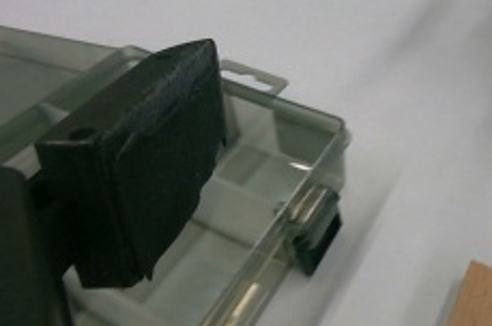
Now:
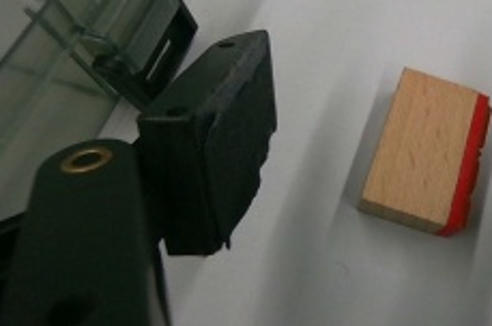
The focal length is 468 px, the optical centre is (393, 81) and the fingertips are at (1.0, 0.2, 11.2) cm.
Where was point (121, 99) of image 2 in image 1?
[294, 265]
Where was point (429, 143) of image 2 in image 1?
[486, 313]
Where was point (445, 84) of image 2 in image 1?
out of view
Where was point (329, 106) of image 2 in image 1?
[421, 283]
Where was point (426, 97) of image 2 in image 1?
[485, 281]
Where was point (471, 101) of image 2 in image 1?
out of view
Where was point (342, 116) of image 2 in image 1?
[429, 291]
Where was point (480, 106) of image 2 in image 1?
out of view
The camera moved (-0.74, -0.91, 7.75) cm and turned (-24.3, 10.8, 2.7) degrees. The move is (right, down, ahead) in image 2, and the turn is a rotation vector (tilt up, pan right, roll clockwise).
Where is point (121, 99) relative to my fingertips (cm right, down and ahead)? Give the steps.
Same point in image 1: (294, 265)
Lens distortion: small
Without the rotation = (294, 265) rotated by (24.3, -10.8, -2.7) degrees = (211, 68)
Shift in x = 211 - 121 = 90 px
Pixels from centre = 211 - 393 = -182 px
Depth = (focal length · move right - pixels from centre · move ahead) / shift = (468 · (-0.74) - (-182) · 7.75) / 90 = (-346.32 - (-1410.5)) / 90 = 1064.18 / 90 = 11.8 cm
Right of the camera = (x - centre x) · depth / focal length = (121 - 393) · 11.8 / 468 = -6.9 cm
Down from the camera = (y - centre y) · depth / focal length = (99 - 81) · 11.8 / 468 = 0.5 cm
From the fingertips = (right, down, depth) - fingertips = (-6.9, 0.5, 11.8) - (1.0, 0.2, 11.2) = (-7.9, 0.3, 0.6) cm
Is that point where the fingertips would close? no
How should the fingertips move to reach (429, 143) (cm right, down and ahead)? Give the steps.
Same point in image 1: (486, 313)
Lens distortion: small
Without the rotation = (486, 313) rotated by (24.3, -10.8, -2.7) degrees = (396, 93)
Shift in y = 93 - 143 = -50 px
Pixels from centre = 93 - 81 = 12 px
Depth = (focal length · move down - pixels from centre · move ahead) / shift = (468 · (-0.91) - 12 · 7.75) / (-50) = (-425.88 - 93) / (-50) = -518.88 / (-50) = 10.4 cm
Right of the camera = (x - centre x) · depth / focal length = (429 - 393) · 10.4 / 468 = 0.8 cm
Down from the camera = (y - centre y) · depth / focal length = (143 - 81) · 10.4 / 468 = 1.4 cm
From the fingertips = (right, down, depth) - fingertips = (0.8, 1.4, 10.4) - (1.0, 0.2, 11.2) = (-0.2, 1.2, -0.8) cm
Is that point where the fingertips would close? yes
